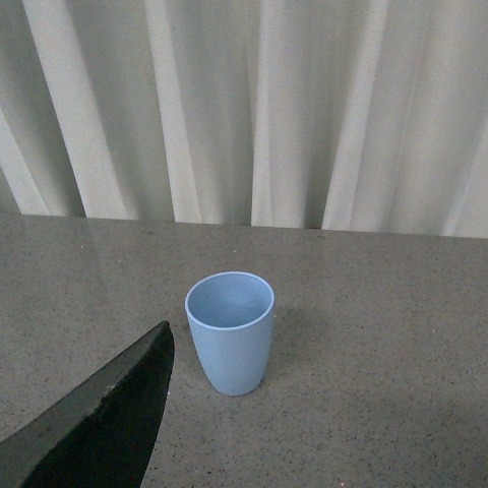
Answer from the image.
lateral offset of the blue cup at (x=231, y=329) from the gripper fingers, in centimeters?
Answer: 6.5 cm to the left
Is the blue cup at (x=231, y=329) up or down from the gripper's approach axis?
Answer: down
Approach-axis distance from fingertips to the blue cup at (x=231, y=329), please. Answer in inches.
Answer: 6.9 in
